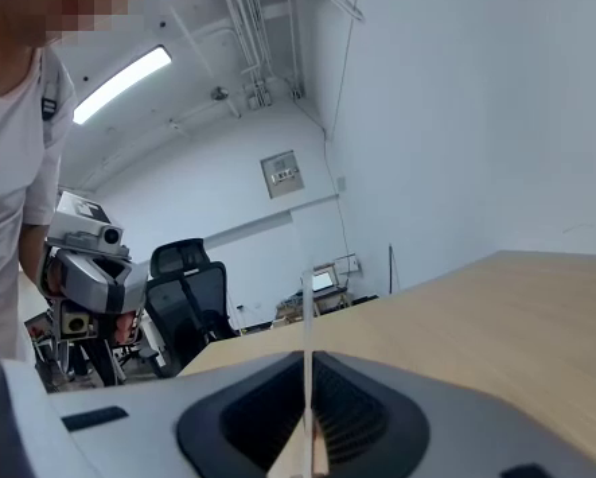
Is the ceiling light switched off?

No, it's lit.

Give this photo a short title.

Gripper's view of a workroom

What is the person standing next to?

The person is standing next to a light wooden table.

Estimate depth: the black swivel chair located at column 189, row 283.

0.93 meters

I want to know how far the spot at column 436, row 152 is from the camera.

0.70 meters

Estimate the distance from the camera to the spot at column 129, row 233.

2.69 meters

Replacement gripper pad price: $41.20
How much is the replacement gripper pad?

$41.20

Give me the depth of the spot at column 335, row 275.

2.15 meters

